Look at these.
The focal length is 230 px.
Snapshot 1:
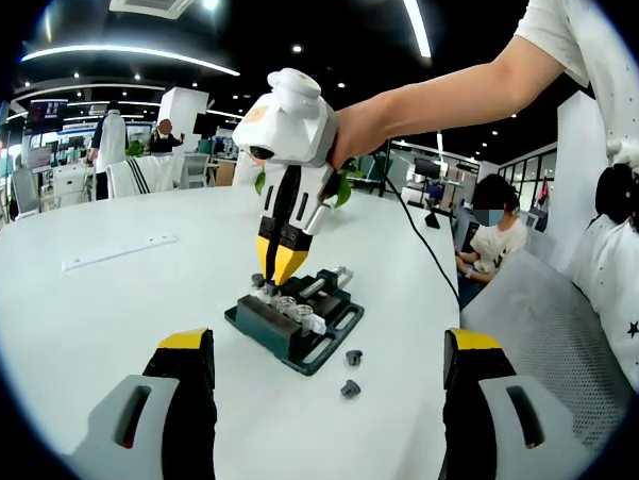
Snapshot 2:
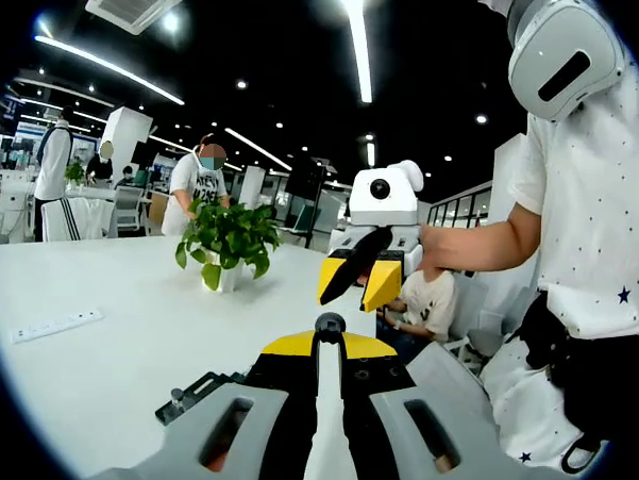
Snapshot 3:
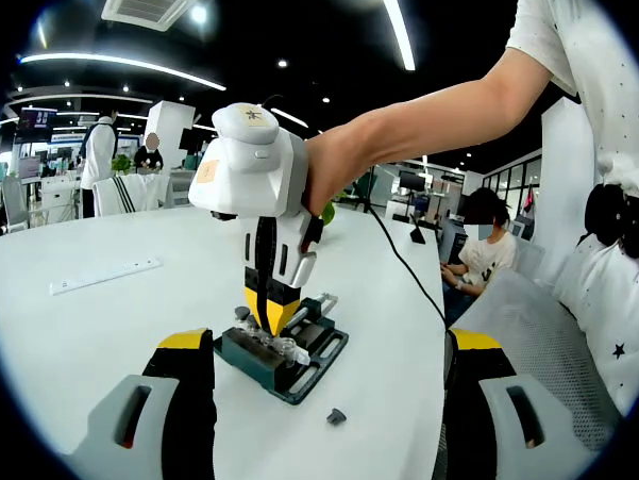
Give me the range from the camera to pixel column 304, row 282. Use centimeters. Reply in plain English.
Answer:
Estimated at 19.2 cm.
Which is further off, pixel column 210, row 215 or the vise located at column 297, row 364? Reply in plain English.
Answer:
Pixel column 210, row 215 is deeper.
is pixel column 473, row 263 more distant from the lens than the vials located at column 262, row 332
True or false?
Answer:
true
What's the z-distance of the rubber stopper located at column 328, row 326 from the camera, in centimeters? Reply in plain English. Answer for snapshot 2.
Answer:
It's 12.4 cm away.
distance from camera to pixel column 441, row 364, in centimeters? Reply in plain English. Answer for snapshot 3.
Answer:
Maybe 27.0 cm.
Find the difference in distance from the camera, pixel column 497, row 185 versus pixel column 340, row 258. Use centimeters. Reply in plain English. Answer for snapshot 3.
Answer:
372.5 cm more distance.
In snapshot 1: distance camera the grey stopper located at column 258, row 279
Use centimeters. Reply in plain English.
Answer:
It's roughly 25.2 cm from the lens.
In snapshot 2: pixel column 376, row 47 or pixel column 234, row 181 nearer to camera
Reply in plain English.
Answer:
Going with pixel column 376, row 47.
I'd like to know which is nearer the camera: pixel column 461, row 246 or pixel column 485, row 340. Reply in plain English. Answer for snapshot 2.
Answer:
That would be pixel column 461, row 246.
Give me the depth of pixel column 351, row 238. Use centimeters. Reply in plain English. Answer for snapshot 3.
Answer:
I'd estimate 98.6 cm.
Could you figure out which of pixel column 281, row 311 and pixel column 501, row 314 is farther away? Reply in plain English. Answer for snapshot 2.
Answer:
Pixel column 501, row 314, by depth.
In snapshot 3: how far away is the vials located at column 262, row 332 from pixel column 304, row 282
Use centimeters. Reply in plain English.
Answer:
Around 9.2 cm.
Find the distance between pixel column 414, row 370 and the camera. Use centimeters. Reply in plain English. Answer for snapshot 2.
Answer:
I'd estimate 32.7 cm.
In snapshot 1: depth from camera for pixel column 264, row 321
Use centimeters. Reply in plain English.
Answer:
Approximately 22.1 cm.
